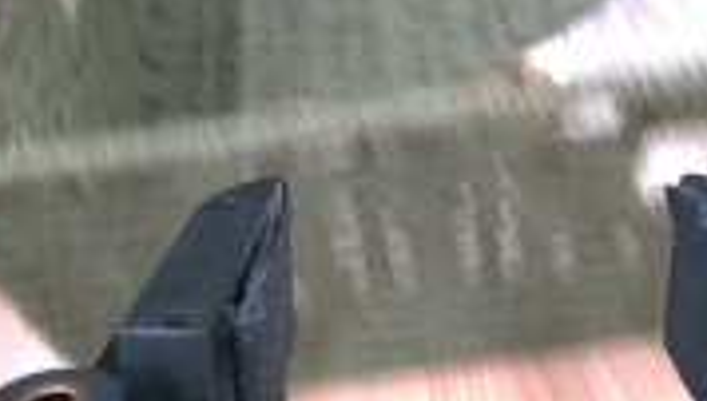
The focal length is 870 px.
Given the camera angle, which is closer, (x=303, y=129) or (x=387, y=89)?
(x=303, y=129)

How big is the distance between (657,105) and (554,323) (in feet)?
0.298

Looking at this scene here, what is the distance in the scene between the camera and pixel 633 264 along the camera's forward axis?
21.9cm

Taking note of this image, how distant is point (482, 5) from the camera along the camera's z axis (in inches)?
12.94

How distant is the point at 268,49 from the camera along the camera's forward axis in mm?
329

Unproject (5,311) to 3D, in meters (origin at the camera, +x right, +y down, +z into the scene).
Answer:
(-0.112, 0.036, 0.286)

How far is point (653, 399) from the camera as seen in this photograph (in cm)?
24.7

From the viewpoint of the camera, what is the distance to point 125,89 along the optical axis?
302 millimetres

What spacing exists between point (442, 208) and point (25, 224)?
89mm

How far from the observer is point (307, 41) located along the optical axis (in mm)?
329

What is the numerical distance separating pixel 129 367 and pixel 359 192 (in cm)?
11.4

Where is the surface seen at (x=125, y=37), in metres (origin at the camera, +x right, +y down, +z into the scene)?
(-0.080, -0.058, 0.309)

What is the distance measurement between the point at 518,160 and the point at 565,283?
0.057 meters

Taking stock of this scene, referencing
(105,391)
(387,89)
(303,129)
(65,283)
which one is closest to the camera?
(105,391)

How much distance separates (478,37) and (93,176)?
0.184 metres

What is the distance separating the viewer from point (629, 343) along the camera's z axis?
10.09 inches

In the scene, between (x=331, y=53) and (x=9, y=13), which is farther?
(x=331, y=53)

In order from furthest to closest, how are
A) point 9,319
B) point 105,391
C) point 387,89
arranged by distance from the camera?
point 387,89 → point 9,319 → point 105,391

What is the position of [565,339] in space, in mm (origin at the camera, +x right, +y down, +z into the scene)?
(63, 41, 251)

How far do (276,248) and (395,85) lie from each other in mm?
227

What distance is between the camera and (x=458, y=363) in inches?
10.14

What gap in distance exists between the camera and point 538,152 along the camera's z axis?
0.582 ft
